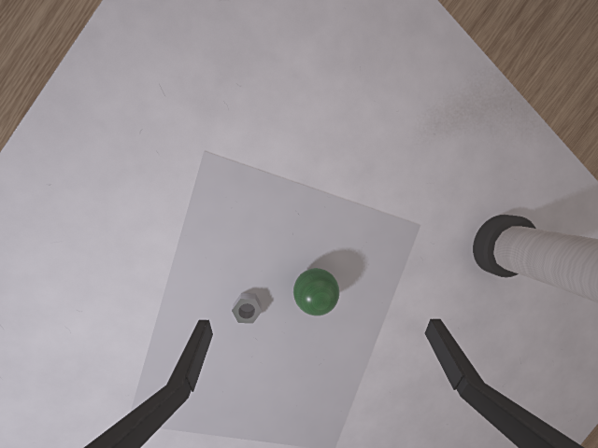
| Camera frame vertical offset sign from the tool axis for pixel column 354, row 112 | up |
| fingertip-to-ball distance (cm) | 15.9 |
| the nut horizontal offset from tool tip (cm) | left: 7.6 |
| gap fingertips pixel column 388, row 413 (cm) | 38.4 |
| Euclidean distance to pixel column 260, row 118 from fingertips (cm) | 25.1 |
